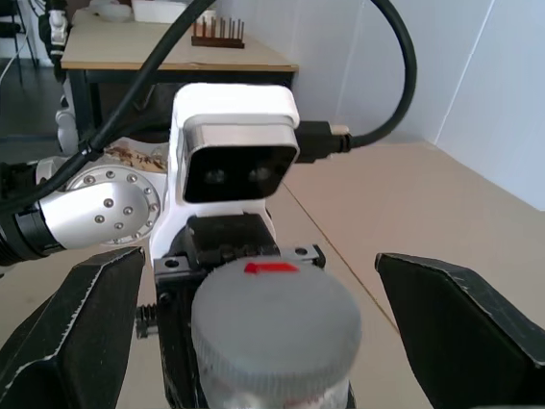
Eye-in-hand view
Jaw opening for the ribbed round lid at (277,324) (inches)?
around 1.7 in
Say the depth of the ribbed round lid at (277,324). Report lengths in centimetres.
around 9.5 cm
